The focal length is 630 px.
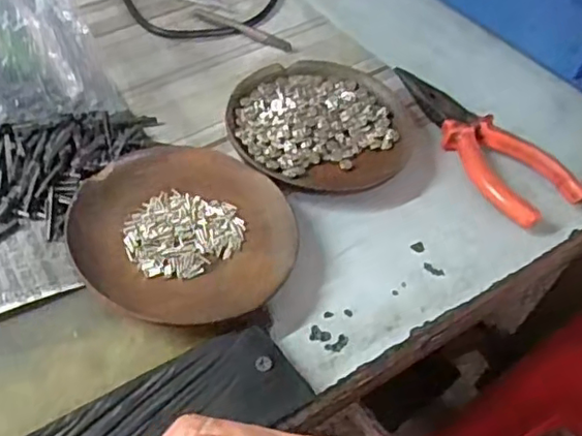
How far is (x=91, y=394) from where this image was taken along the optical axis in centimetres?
26.9

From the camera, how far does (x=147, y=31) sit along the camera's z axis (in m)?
0.456

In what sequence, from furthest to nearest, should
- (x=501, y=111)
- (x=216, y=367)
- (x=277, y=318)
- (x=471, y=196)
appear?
(x=501, y=111) → (x=471, y=196) → (x=277, y=318) → (x=216, y=367)

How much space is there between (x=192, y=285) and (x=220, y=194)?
0.204 ft

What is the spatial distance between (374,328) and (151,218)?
0.128 m

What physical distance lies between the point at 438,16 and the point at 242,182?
262 millimetres

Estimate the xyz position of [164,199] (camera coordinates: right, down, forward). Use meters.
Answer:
(-0.069, -0.010, 0.337)

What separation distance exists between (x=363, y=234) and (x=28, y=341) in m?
0.184

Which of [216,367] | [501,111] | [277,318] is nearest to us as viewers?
[216,367]

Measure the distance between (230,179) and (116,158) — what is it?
0.215 feet

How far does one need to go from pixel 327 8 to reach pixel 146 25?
144mm

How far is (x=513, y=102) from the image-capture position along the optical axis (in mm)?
456

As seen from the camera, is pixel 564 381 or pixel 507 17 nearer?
pixel 507 17

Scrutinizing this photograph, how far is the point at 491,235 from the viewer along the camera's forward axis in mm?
365

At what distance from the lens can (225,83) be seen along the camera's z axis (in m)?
0.421

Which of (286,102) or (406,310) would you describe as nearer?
(406,310)

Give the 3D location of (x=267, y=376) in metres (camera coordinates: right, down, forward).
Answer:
(-0.011, 0.071, 0.279)

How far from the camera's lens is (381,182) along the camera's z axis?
14.83 inches

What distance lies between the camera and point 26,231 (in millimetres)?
321

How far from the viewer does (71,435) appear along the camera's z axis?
0.816 ft

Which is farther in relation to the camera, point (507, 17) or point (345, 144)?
point (507, 17)

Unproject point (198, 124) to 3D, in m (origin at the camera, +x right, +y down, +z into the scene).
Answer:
(-0.059, -0.059, 0.394)

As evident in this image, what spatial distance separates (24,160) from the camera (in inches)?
13.29
